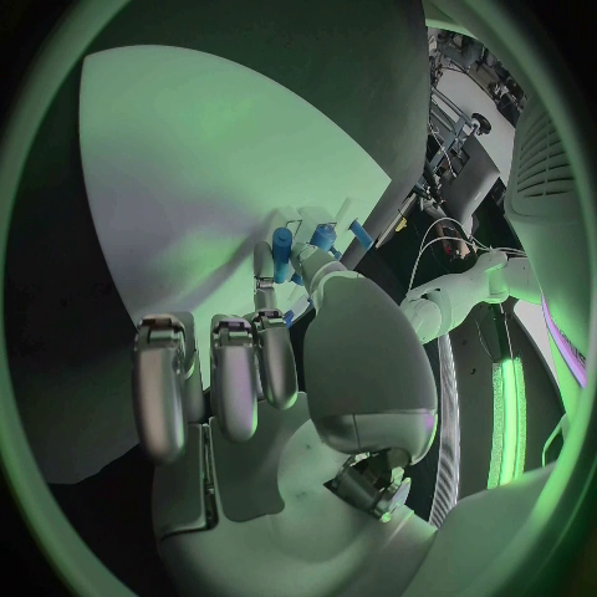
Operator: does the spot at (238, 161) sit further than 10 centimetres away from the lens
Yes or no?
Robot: no
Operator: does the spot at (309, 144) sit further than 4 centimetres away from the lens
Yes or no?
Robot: yes
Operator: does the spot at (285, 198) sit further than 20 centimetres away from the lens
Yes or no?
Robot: no
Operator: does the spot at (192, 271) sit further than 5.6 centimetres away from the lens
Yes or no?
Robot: yes
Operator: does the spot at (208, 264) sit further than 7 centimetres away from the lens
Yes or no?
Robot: yes
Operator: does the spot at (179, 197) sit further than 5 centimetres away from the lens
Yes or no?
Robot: yes
